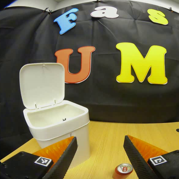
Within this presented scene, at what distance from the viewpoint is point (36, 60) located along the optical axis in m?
0.74

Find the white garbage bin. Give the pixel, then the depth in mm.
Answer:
(59, 126), 223 mm

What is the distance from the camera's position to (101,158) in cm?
34.2

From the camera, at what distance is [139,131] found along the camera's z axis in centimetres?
51.3

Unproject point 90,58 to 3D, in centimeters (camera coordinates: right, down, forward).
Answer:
(0.3, -24.0, 62.5)

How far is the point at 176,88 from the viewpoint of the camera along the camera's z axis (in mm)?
461

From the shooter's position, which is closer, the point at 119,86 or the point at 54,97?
the point at 54,97

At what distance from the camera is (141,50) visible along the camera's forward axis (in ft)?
1.67

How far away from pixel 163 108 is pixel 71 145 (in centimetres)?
68.2

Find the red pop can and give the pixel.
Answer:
(122, 171)

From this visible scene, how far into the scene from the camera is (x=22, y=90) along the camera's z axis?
11.75 inches

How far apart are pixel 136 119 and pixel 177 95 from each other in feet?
1.21

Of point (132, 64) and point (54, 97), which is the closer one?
point (54, 97)

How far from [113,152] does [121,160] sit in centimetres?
6.9

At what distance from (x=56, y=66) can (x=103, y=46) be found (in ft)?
1.22

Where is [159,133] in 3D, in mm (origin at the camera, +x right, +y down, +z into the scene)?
(441, 313, 434)

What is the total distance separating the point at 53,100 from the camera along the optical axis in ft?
1.33

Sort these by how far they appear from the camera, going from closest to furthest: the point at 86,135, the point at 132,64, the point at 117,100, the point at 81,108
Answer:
1. the point at 86,135
2. the point at 81,108
3. the point at 132,64
4. the point at 117,100

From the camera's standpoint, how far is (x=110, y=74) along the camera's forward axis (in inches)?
23.60
